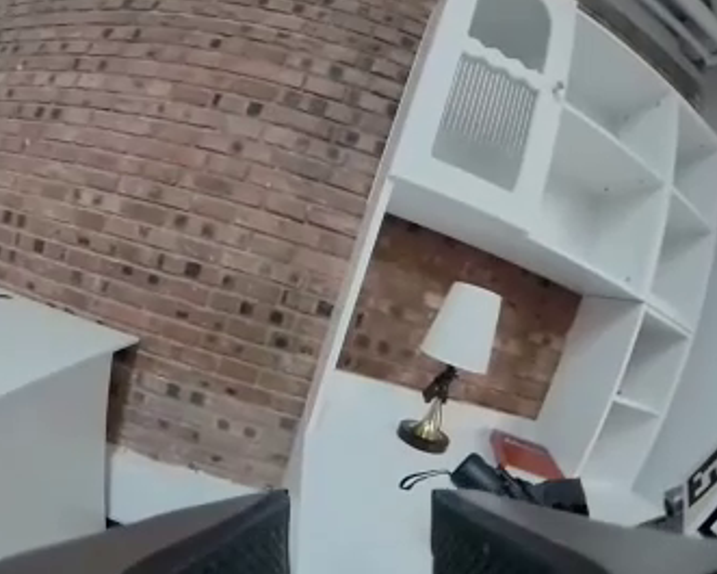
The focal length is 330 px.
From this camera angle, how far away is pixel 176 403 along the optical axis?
86.3cm

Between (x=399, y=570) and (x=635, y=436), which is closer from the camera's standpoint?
(x=399, y=570)

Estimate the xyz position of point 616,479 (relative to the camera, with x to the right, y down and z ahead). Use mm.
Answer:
(826, 588, 768)

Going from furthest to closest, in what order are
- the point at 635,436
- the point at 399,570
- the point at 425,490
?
the point at 635,436
the point at 425,490
the point at 399,570

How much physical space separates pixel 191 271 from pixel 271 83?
574 millimetres

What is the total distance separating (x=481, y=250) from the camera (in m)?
0.938

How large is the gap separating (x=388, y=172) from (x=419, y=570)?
620 millimetres

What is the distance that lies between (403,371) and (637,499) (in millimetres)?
847

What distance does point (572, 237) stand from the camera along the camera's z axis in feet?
2.958

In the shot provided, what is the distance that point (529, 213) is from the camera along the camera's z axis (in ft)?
1.972

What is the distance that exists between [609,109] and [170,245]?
142.0 centimetres

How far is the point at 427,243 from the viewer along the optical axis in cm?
91.8

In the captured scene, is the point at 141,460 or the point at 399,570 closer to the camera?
the point at 399,570

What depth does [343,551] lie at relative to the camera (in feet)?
1.055

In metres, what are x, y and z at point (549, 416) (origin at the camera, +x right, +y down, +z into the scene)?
(0.587, 0.386, 0.868)

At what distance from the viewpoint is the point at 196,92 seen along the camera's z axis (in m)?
0.830

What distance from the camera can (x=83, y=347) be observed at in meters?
0.654

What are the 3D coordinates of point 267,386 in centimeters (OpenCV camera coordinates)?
(-26.3, 28.4, 89.3)

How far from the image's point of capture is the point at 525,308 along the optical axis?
0.964 metres

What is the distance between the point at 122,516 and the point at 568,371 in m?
1.536

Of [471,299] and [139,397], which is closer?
[471,299]

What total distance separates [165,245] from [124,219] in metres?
0.155

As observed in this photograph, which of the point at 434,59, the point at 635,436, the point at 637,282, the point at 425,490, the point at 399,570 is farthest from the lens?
the point at 635,436
